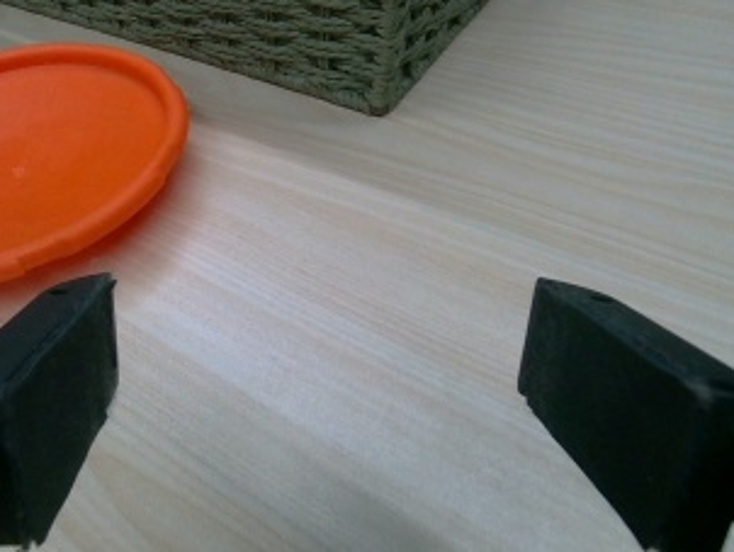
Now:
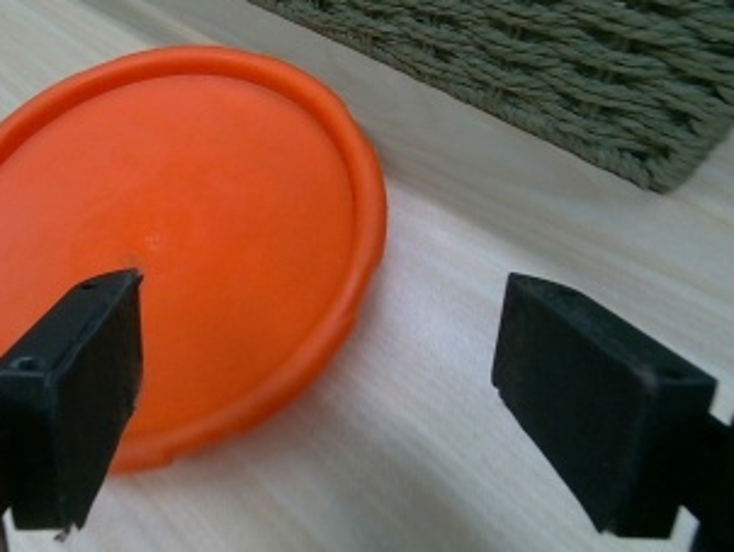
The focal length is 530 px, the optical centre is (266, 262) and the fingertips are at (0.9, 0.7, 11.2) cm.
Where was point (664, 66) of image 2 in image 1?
[351, 24]
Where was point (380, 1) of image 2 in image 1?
[187, 11]
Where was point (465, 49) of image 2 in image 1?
[245, 36]
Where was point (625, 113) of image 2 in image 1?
[342, 61]
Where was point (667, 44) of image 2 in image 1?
[346, 8]
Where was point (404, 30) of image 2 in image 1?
[206, 30]
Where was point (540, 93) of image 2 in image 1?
[295, 58]
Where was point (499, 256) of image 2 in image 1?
[276, 158]
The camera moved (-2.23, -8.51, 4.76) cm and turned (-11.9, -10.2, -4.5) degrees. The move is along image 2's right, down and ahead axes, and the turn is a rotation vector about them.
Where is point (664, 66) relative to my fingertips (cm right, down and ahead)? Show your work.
Same point in image 1: (351, 24)
Lens distortion: small
Without the rotation = (351, 24) rotated by (11.9, 10.2, 4.5) degrees = (498, -129)
Shift in y = -129 - 66 = -195 px
Pixels from centre = -129 - 262 = -391 px
Depth = (focal length × move down - pixels from centre × move ahead) / shift = (530 × (-8.51) - (-391) × 4.76) / (-195) = (-4510.3 - (-1861.16)) / (-195) = -2649.14 / (-195) = 13.6 cm
Right of the camera = (x - centre x) × depth / focal length = (664 - 266) × 13.6 / 530 = 10.2 cm
Down from the camera = (y - centre y) × depth / focal length = (66 - 262) × 13.6 / 530 = -5.0 cm
From the fingertips = (right, down, depth) - fingertips = (10.2, -5.0, 13.6) - (0.9, 0.7, 11.2) = (9.3, -5.7, 2.4) cm
If I closed now, would that point be between the fingertips? no
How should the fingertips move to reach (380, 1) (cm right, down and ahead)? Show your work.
Same point in image 1: (187, 11)
Lens distortion: small
Without the rotation = (187, 11) rotated by (11.9, 10.2, 4.5) degrees = (305, -141)
Shift in y = -141 - 1 = -142 px
Pixels from centre = -141 - 262 = -403 px
Depth = (focal length × move down - pixels from centre × move ahead) / shift = (530 × (-8.51) - (-403) × 4.76) / (-142) = (-4510.3 - (-1918.28)) / (-142) = -2592.02 / (-142) = 18.3 cm
Right of the camera = (x - centre x) × depth / focal length = (380 - 266) × 18.3 / 530 = 3.9 cm
Down from the camera = (y - centre y) × depth / focal length = (1 - 262) × 18.3 / 530 = -9.0 cm
From the fingertips = (right, down, depth) - fingertips = (3.9, -9.0, 18.3) - (0.9, 0.7, 11.2) = (3.0, -9.7, 7.1) cm
If I closed now, would that point be between the fingertips? no
